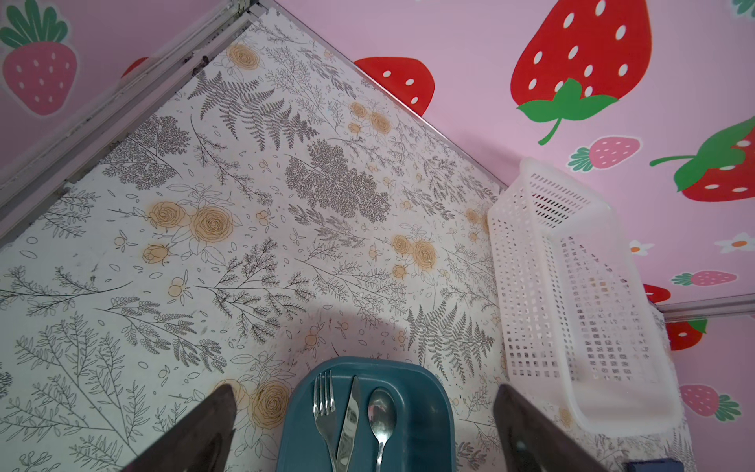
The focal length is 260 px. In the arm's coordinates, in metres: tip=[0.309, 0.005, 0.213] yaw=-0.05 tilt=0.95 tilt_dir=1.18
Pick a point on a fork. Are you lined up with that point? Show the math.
Fork: at (323, 402)
Where the gripper would land if lowered straight down: (276, 382)
Gap right in the image: about 0.048 m
Gap up in the image: about -0.018 m
Image right, in the arm's axes = (cos(yaw), sin(yaw)) = (cos(-0.05), sin(-0.05)) = (0.999, -0.050)
Image up, in the arm's axes = (-sin(yaw), cos(yaw)) = (0.050, 0.999)
Move = gap right * image right + gap up * image up = 0.048 * (0.999, -0.050) + (-0.018) * (0.050, 0.999) = (0.047, -0.020) m
New position = tip + move = (0.309, 0.005) + (0.047, -0.020) = (0.356, -0.015) m
Length of the move = sqrt(0.047^2 + (-0.020)^2) = 0.051 m
Lined up (within 0.02 m)? 0.051 >= 0.02, so no
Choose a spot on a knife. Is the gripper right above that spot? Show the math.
Knife: at (355, 399)
Where the gripper would land if lowered straight down: (276, 382)
Gap right in the image: about 0.083 m
Gap up in the image: about -0.016 m
Image right, in the arm's axes = (cos(yaw), sin(yaw)) = (cos(-0.05), sin(-0.05)) = (0.999, -0.050)
Image up, in the arm's axes = (-sin(yaw), cos(yaw)) = (0.050, 0.999)
Move = gap right * image right + gap up * image up = 0.083 * (0.999, -0.050) + (-0.016) * (0.050, 0.999) = (0.082, -0.020) m
New position = tip + move = (0.309, 0.005) + (0.082, -0.020) = (0.391, -0.015) m
Length of the move = sqrt(0.082^2 + (-0.020)^2) = 0.084 m
Lined up (within 0.02 m)? 0.084 >= 0.02, so no
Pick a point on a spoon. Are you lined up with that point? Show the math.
Spoon: at (381, 410)
Where the gripper would land if lowered straight down: (276, 382)
Gap right in the image: about 0.117 m
Gap up in the image: about -0.028 m
Image right, in the arm's axes = (cos(yaw), sin(yaw)) = (cos(-0.05), sin(-0.05)) = (0.999, -0.050)
Image up, in the arm's axes = (-sin(yaw), cos(yaw)) = (0.050, 0.999)
Move = gap right * image right + gap up * image up = 0.117 * (0.999, -0.050) + (-0.028) * (0.050, 0.999) = (0.115, -0.034) m
New position = tip + move = (0.309, 0.005) + (0.115, -0.034) = (0.424, -0.029) m
Length of the move = sqrt(0.115^2 + (-0.034)^2) = 0.120 m
Lined up (within 0.02 m)? 0.120 >= 0.02, so no
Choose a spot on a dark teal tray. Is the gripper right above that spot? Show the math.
Dark teal tray: at (420, 446)
Where the gripper would land if lowered straight down: (276, 382)
Gap right in the image: about 0.155 m
Gap up in the image: about -0.060 m
Image right, in the arm's axes = (cos(yaw), sin(yaw)) = (cos(-0.05), sin(-0.05)) = (0.999, -0.050)
Image up, in the arm's axes = (-sin(yaw), cos(yaw)) = (0.050, 0.999)
Move = gap right * image right + gap up * image up = 0.155 * (0.999, -0.050) + (-0.060) * (0.050, 0.999) = (0.152, -0.068) m
New position = tip + move = (0.309, 0.005) + (0.152, -0.068) = (0.461, -0.063) m
Length of the move = sqrt(0.152^2 + (-0.068)^2) = 0.167 m
Lined up (within 0.02 m)? 0.167 >= 0.02, so no
